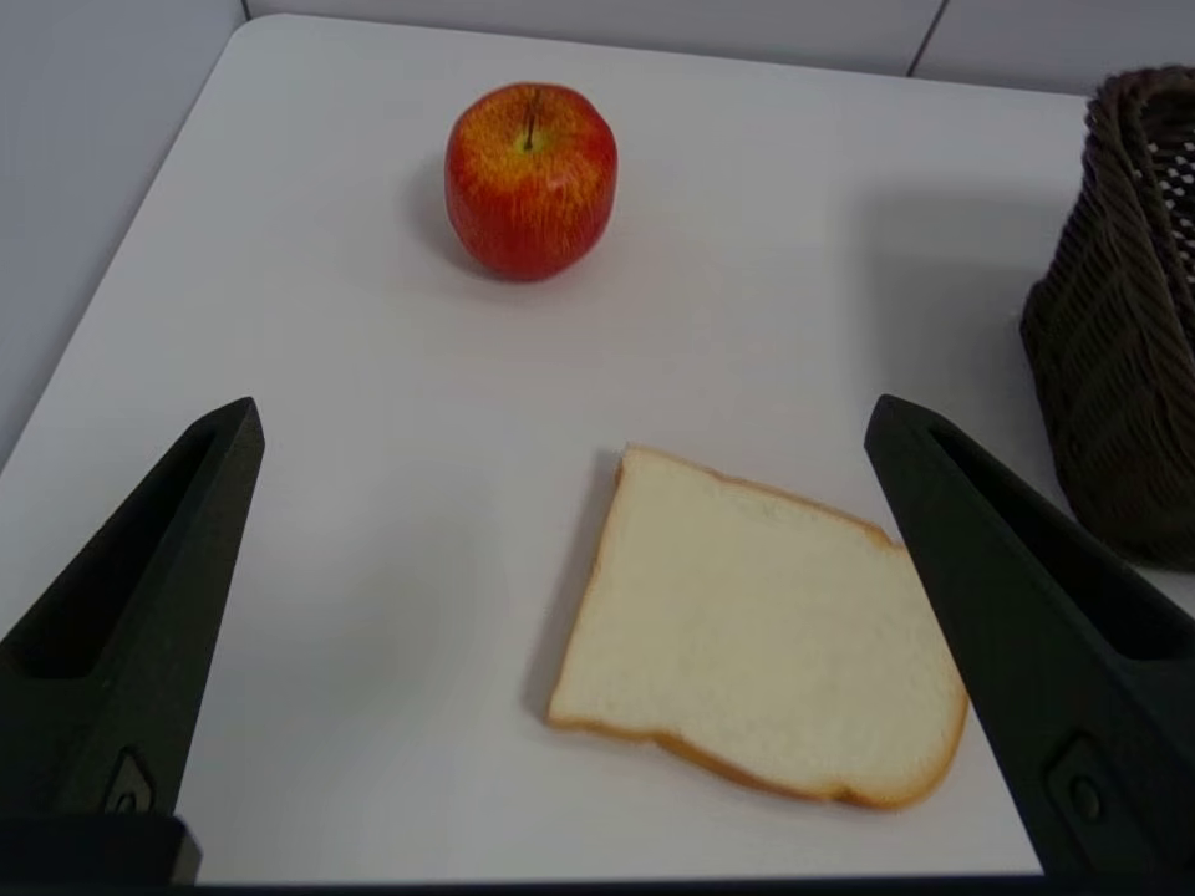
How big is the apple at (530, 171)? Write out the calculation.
Real span ≈ 8.2 cm
Edges: (530, 84), (530, 279)
Span in pixels = 279 − 84 = 195 px
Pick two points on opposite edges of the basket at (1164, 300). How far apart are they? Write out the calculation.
Real span ≈ 18.7 cm
Edges: (1160, 69), (1160, 564)
Span in pixels = 564 − 69 = 495 px
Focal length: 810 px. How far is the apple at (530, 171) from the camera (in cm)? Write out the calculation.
Distance = focal length × real span ÷ span in pixels = 810 × 8.2 ÷ 195 = 34.1 cm
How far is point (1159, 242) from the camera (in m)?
0.262
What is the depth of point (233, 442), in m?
0.108
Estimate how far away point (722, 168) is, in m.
0.423
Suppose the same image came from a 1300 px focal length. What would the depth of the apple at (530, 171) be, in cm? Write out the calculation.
Distance = focal length × real span ÷ span in pixels = 1300 × 8.2 ÷ 195 = 54.7 cm
